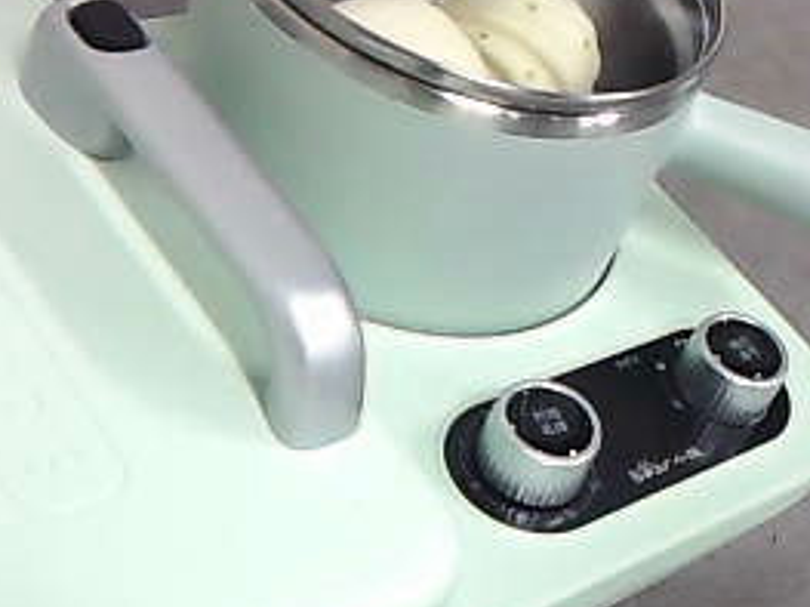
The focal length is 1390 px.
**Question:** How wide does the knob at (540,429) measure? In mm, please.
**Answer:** Roughly 35 millimeters.

